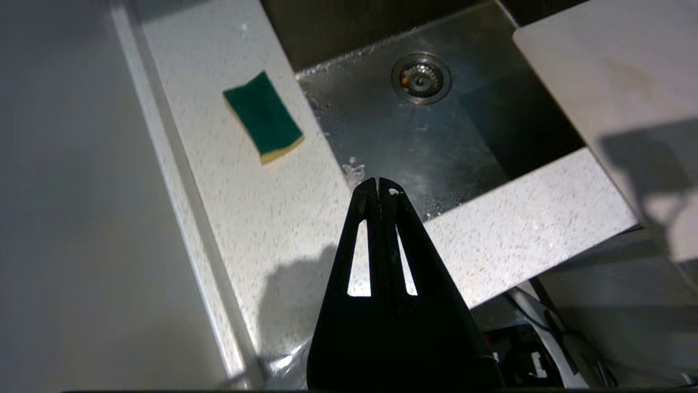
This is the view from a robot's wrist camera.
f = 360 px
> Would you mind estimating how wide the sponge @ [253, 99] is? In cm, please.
5.1 centimetres.
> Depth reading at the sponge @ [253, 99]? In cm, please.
41.7 centimetres.
